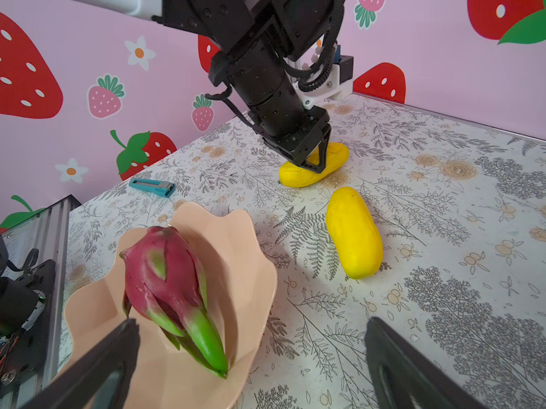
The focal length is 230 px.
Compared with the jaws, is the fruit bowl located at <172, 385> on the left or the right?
left
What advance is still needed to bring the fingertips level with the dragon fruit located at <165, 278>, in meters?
0.116 m
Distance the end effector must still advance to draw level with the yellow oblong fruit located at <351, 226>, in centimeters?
16.1 cm
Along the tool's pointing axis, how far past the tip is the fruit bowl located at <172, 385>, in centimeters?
7.1 cm
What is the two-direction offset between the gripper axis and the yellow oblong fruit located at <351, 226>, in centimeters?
11.6 cm to the right / 5.8 cm down
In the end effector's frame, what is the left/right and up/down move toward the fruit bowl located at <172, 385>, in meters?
0.081 m to the left / 0.181 m down
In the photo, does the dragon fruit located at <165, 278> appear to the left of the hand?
yes
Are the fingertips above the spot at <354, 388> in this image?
yes
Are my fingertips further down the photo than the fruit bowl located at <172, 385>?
no
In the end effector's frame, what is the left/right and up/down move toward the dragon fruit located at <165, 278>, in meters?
0.086 m to the left / 0.086 m down
